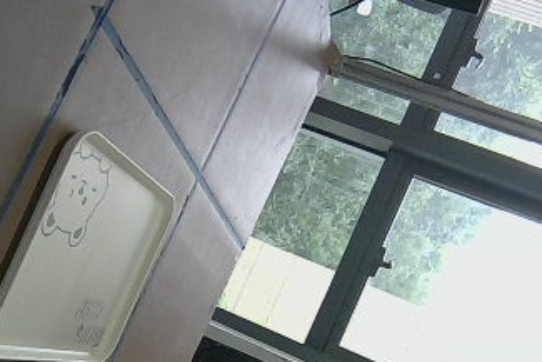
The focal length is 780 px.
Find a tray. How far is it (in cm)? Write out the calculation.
Location: (77, 276)
Endpoints: (39, 359), (129, 159)
Size in the image = sqrt((129 - 39)^2 + (359 - 159)^2) = 219 px
True size: about 22.3 cm
Depth = focal length * true size / size in the image = 780 * 22.3 / 219 = 79.4 cm
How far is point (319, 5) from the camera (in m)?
1.238
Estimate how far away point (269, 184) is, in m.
1.403
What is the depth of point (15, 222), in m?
0.645
